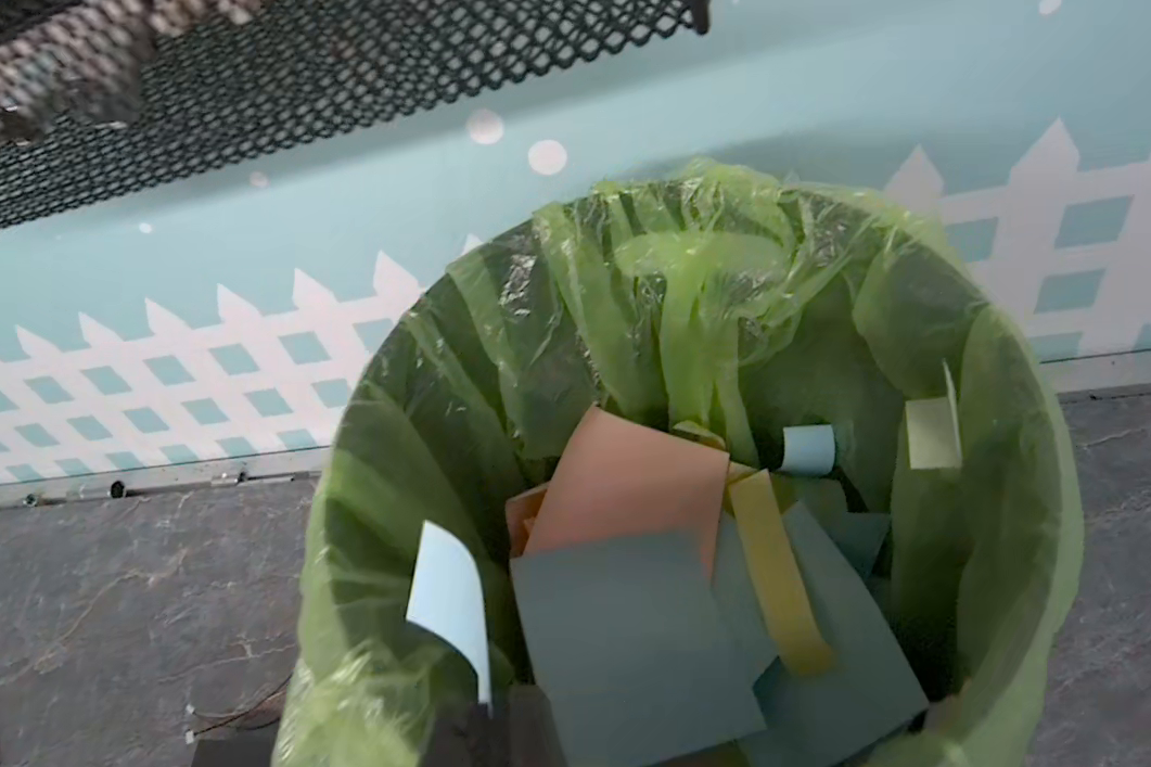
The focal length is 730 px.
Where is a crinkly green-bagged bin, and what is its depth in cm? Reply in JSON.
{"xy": [731, 302], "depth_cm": 27.5}
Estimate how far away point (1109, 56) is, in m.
0.325
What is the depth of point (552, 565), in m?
0.286
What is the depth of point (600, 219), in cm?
27.0
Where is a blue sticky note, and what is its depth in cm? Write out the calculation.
Position in the image: (644, 677)
Edges: (534, 673), (724, 626)
Apparent size = √((724 − 534)² + (673 − 626)²) = 196 px
True size ≈ 7.1 cm
Distance from the camera = focal length × true size ÷ apparent size = 730 × 7.1 ÷ 196 = 26.4 cm
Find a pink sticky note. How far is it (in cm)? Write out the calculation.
Position in the image: (637, 478)
Edges: (552, 480), (720, 505)
Apparent size = √((720 − 552)² + (505 − 480)²) = 170 px
True size ≈ 6.7 cm
Distance from the camera = focal length × true size ÷ apparent size = 730 × 6.7 ÷ 170 = 28.8 cm
